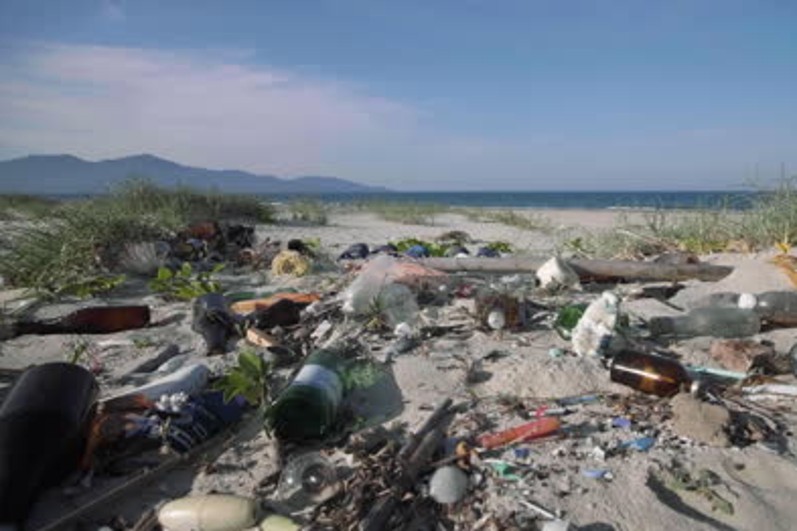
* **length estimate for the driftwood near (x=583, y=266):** 0.98 m
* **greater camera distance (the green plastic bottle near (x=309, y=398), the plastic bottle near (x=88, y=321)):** The plastic bottle
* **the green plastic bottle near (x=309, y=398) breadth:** 0.08 m
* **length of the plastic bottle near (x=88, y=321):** 0.32 m
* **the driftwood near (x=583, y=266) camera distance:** 1.64 m
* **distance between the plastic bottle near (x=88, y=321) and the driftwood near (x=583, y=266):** 1.33 m
